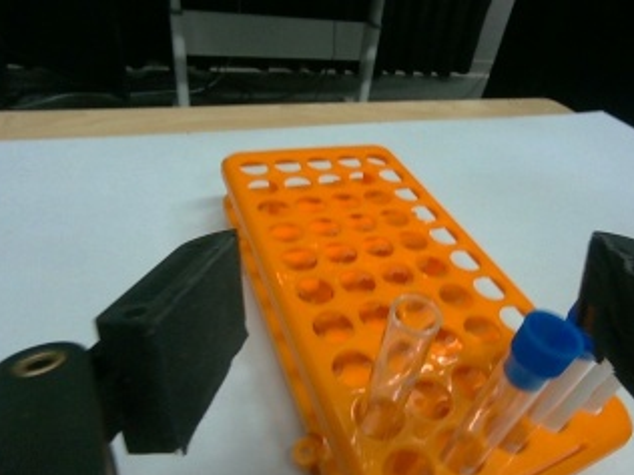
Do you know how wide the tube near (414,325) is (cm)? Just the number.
1.3
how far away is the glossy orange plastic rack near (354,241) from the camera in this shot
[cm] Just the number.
23.8
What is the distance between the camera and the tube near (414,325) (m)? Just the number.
0.131
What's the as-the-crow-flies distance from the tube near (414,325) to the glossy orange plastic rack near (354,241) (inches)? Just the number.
4.4
